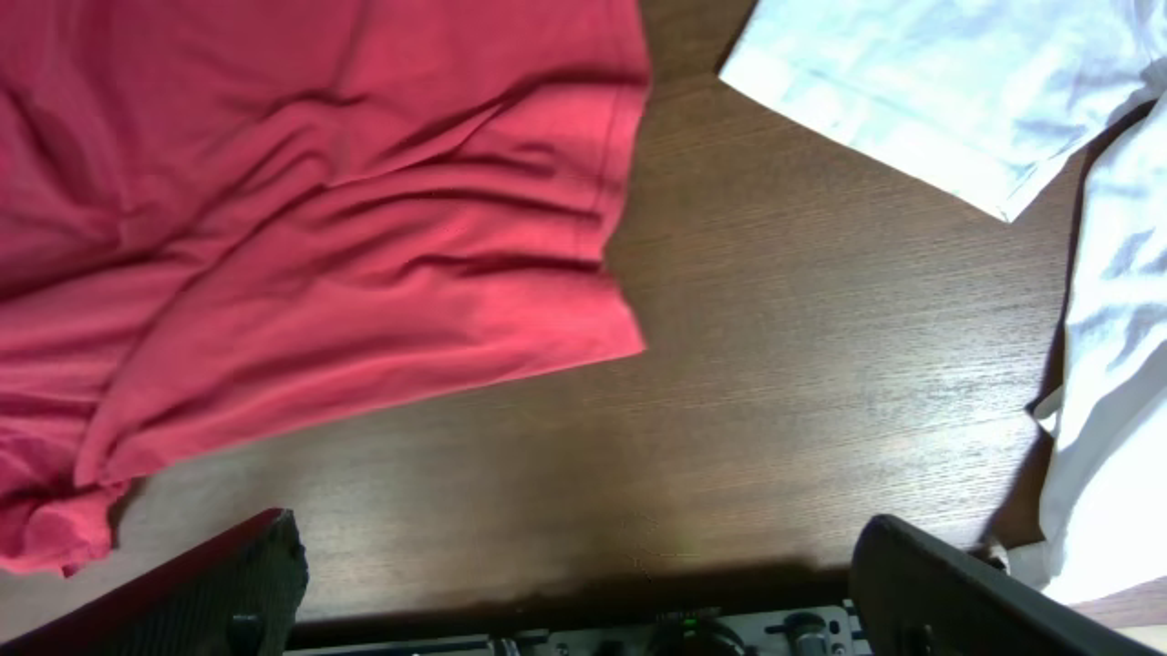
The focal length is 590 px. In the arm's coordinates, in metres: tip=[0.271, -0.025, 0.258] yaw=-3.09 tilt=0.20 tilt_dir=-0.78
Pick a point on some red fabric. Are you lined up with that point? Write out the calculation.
Red fabric: pixel (314, 175)
Spot straight below the gripper: (643, 261)
Offset right in the picture ≈ -0.204 m
Offset up in the picture ≈ 0.049 m
Picture right, in the arm's axes = (cos(yaw), sin(yaw)) = (cos(-3.09), sin(-3.09)) = (-0.999, -0.052)
Picture up, in the arm's axes = (-sin(yaw), cos(yaw)) = (0.052, -0.999)
Move = offset right × picture right + offset up × picture up = -0.204 × (-0.999, -0.052) + 0.049 × (0.052, -0.999) = (0.206, -0.038) m
Target = tip + move = (0.271, -0.025) + (0.206, -0.038) = (0.477, -0.063) m
Distance to move = √(0.206² + (-0.038)²) = 0.209 m
Lined up (within 0.02 m)? 0.209 ≥ 0.02, so no
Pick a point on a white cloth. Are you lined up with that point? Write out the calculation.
White cloth: pixel (967, 88)
Spot straight below the gripper: (643, 261)
Offset right in the picture ≈ 0.161 m
Offset up in the picture ≈ 0.095 m
Picture right, in the arm's axes = (cos(yaw), sin(yaw)) = (cos(-3.09), sin(-3.09)) = (-0.999, -0.052)
Picture up, in the arm's axes = (-sin(yaw), cos(yaw)) = (0.052, -0.999)
Move = offset right × picture right + offset up × picture up = 0.161 × (-0.999, -0.052) + 0.095 × (0.052, -0.999) = (-0.156, -0.103) m
Target = tip + move = (0.271, -0.025) + (-0.156, -0.103) = (0.115, -0.128) m
Distance to move = √((-0.156)² + (-0.103)²) = 0.187 m
Lined up (within 0.02 m)? 0.187 ≥ 0.02, so no
